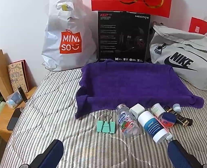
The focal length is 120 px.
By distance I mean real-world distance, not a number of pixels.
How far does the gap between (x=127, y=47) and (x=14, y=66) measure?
0.707 m

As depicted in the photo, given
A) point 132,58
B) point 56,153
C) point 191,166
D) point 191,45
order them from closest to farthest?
1. point 191,166
2. point 56,153
3. point 191,45
4. point 132,58

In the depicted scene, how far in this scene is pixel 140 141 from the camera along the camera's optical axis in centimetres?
24.2

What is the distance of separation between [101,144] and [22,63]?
72.4cm

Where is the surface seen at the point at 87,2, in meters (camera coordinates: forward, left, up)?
(0.471, 0.080, 0.370)

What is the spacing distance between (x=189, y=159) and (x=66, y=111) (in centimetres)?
31.9

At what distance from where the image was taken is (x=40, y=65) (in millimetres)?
704

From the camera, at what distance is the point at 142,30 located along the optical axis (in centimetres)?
46.8

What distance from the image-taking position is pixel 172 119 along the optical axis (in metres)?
0.248

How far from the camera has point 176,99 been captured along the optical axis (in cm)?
30.3

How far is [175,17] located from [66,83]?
0.595m

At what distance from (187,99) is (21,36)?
86.7 centimetres

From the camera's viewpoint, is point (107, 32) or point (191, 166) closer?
point (191, 166)

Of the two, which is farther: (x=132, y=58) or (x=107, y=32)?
(x=132, y=58)

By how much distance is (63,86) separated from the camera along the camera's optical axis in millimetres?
429

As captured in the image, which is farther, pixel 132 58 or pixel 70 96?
pixel 132 58

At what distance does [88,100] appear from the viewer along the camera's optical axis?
313 mm

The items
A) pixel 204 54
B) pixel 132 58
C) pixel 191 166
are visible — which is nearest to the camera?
pixel 191 166

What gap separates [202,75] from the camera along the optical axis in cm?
36.0

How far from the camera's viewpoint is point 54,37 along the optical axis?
448 mm

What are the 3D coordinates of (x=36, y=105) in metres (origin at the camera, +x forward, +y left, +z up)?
(0.358, 0.220, -0.061)

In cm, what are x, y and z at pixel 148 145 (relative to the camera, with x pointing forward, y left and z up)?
(23.0, -9.7, -13.0)

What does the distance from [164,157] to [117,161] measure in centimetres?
10.0
